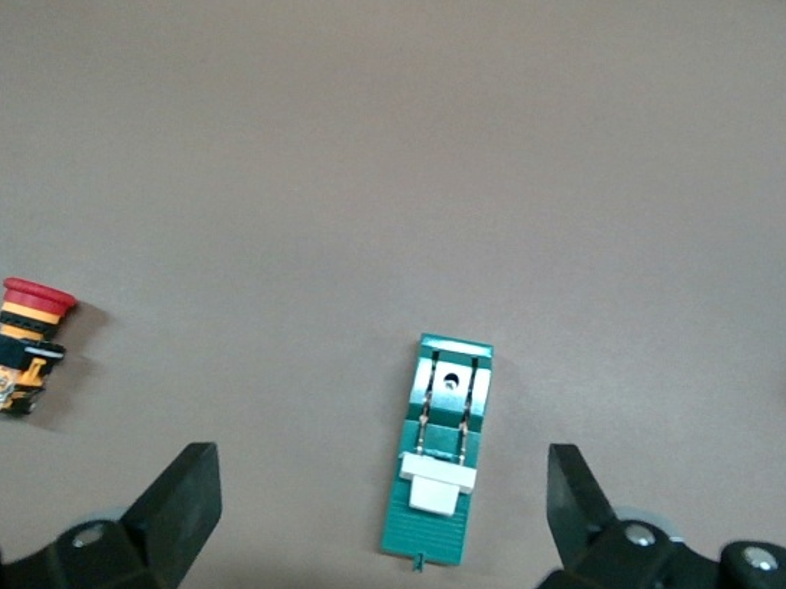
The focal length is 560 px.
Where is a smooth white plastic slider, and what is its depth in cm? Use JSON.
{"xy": [436, 481], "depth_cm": 27.8}
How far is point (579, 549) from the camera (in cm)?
11.9
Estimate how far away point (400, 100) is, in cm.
40.6
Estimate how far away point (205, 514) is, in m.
0.14
